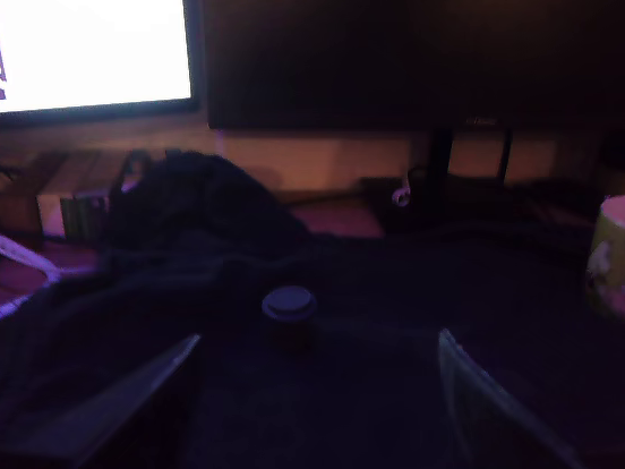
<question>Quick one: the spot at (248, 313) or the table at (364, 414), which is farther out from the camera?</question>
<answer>The spot at (248, 313).</answer>
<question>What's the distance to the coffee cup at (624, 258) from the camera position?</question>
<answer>38.0 cm.</answer>
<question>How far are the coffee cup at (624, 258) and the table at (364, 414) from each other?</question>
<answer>23.0 cm.</answer>
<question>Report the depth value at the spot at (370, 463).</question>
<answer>27.0 cm.</answer>
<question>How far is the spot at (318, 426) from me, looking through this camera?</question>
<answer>29.1 cm.</answer>
